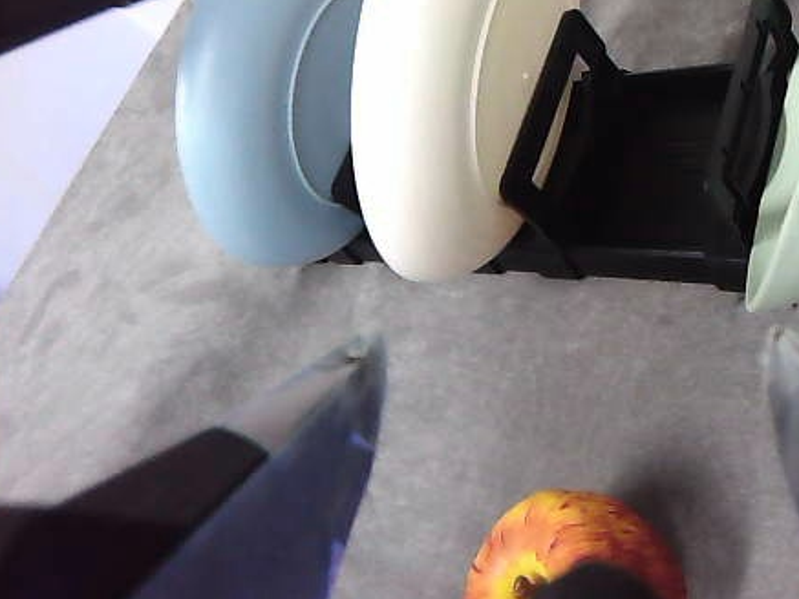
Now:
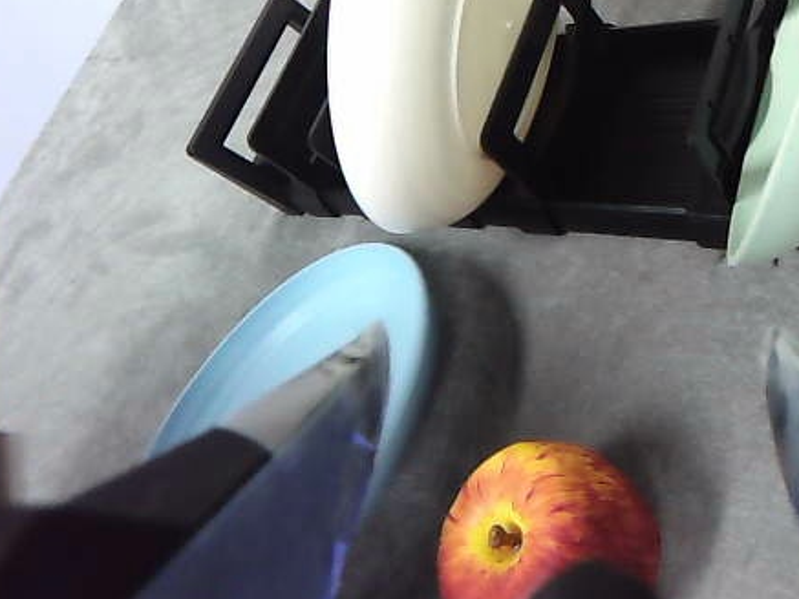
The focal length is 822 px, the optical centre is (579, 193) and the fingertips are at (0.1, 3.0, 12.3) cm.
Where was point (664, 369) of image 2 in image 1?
[686, 414]
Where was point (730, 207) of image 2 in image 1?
[747, 250]
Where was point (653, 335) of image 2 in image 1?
[674, 379]
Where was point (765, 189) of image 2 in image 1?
[781, 231]
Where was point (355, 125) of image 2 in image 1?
[376, 176]
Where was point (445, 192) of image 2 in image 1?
[465, 239]
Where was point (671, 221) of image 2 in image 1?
[689, 265]
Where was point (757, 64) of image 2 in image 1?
[771, 109]
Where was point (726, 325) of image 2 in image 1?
[747, 369]
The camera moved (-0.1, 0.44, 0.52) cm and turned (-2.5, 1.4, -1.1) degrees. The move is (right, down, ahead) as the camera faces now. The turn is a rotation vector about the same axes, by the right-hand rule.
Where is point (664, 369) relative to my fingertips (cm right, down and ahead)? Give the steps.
In image 1: (686, 414)
Lens distortion: small
Without the rotation = (686, 414) rotated by (2.5, -1.4, 1.1) degrees = (661, 377)
Parallax in y = 377 - 369 = 8 px, too small to triangulate
Depth ≈ 34.4 cm
Right of the camera = (x - centre x) * depth / focal length = (664 - 579) * 34.4 / 822 = 3.6 cm
Down from the camera = (y - centre y) * depth / focal length = (369 - 193) * 34.4 / 822 = 7.4 cm
Offset = (right, down, depth) - fingertips = (3.6, 7.4, 34.4) - (0.1, 3.0, 12.3) = (3.5, 4.4, 22.1) cm
If I closed now, would that point be between the fingertips? no
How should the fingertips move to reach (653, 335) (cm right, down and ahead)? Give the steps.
In image 1: (674, 379)
Lens distortion: small
Without the rotation = (674, 379) rotated by (2.5, -1.4, 1.1) degrees = (650, 343)
Parallax in y = 343 - 335 = 8 px, too small to triangulate
Depth ≈ 35.5 cm
Right of the camera = (x - centre x) * depth / focal length = (653 - 579) * 35.5 / 822 = 3.2 cm
Down from the camera = (y - centre y) * depth / focal length = (335 - 193) * 35.5 / 822 = 6.1 cm
Offset = (right, down, depth) - fingertips = (3.2, 6.1, 35.5) - (0.1, 3.0, 12.3) = (3.1, 3.1, 23.2) cm
If I closed now, would that point be between the fingertips? no
